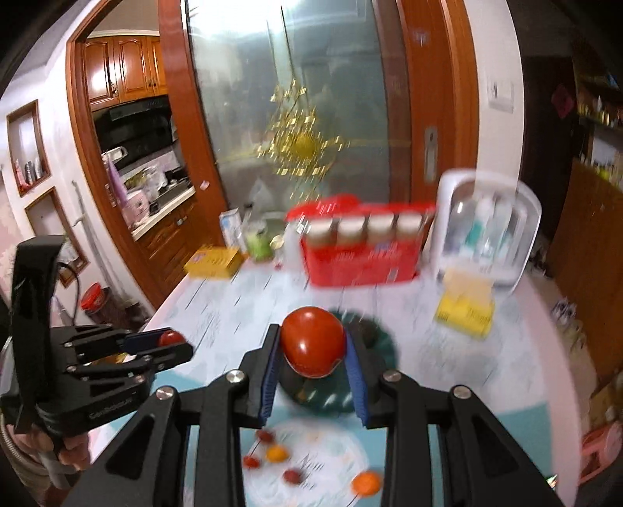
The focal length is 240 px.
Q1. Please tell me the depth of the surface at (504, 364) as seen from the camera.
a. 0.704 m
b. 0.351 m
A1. b.

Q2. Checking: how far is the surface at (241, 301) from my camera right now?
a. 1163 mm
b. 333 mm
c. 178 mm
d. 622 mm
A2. d.

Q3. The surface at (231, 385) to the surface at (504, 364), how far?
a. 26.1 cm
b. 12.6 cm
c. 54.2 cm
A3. c.

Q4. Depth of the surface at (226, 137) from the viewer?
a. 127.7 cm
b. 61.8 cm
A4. b.

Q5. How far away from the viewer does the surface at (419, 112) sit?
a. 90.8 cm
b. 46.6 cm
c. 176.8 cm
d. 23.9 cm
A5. b.

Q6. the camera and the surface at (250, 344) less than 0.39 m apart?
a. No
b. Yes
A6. a.

